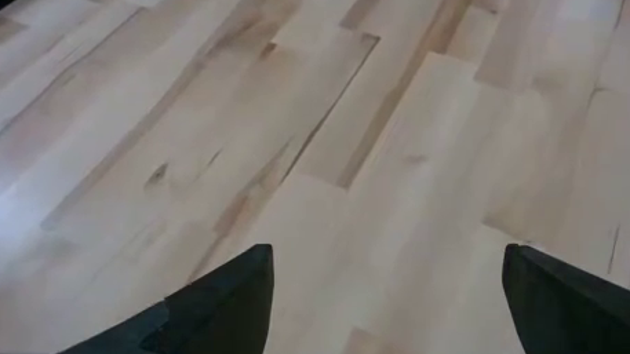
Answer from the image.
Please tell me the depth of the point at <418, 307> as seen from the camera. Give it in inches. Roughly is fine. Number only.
10
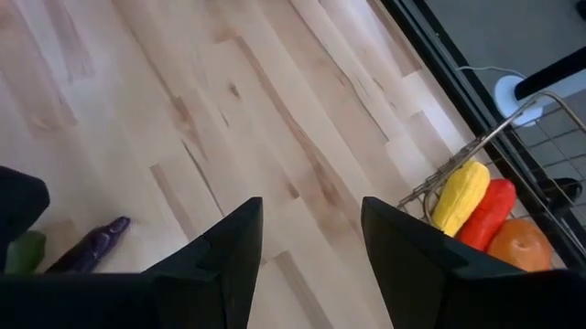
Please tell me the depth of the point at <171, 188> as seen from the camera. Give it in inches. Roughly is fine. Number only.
13
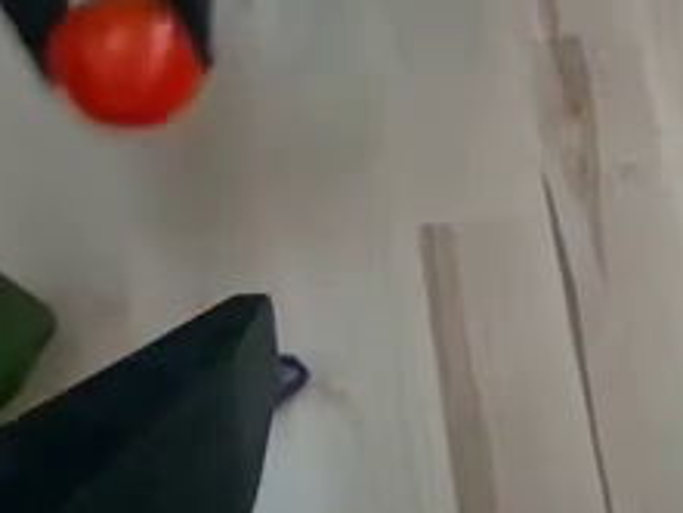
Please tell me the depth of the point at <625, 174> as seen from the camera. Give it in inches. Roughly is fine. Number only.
13
